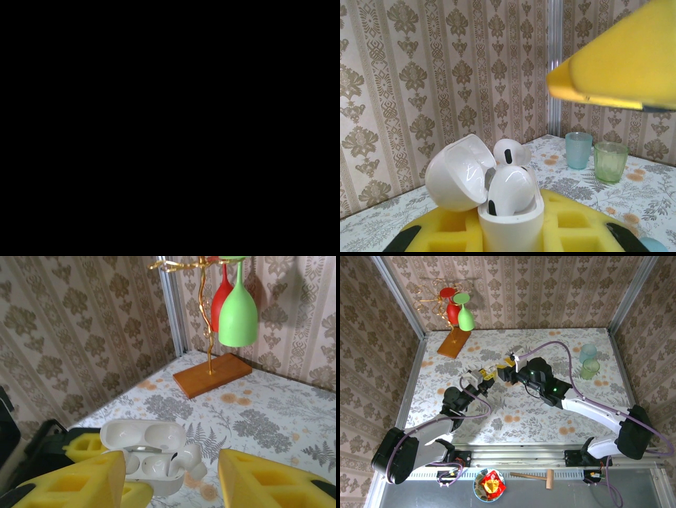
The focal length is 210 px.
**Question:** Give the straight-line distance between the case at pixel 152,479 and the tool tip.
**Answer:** Around 0.047 metres.

